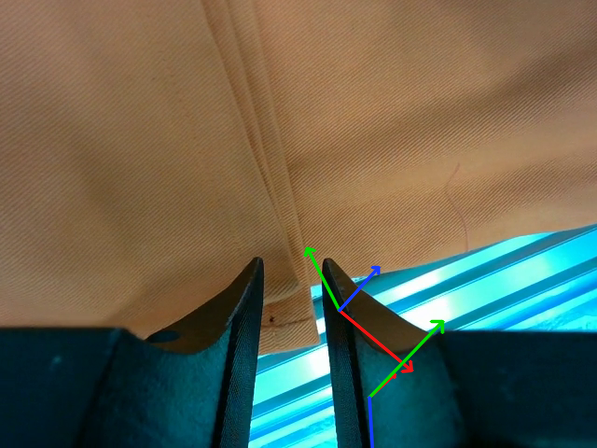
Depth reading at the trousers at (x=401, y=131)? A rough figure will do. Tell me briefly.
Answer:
0.16 metres or so.
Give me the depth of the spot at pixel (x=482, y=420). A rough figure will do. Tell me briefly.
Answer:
0.03 metres from the camera.
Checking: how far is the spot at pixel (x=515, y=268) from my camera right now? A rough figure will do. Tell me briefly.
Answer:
Depth: 0.22 metres.
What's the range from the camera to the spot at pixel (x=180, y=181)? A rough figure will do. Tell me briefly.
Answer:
Estimated at 0.14 metres.
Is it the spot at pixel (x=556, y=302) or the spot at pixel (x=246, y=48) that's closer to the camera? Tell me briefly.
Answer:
I'd say the spot at pixel (x=246, y=48).
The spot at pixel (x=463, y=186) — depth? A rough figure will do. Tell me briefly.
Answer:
0.18 metres from the camera.
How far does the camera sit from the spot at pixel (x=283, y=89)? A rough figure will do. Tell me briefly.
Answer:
Maybe 0.15 metres.
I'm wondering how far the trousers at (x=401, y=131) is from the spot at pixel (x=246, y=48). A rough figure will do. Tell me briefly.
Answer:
Roughly 0.08 metres in a straight line.
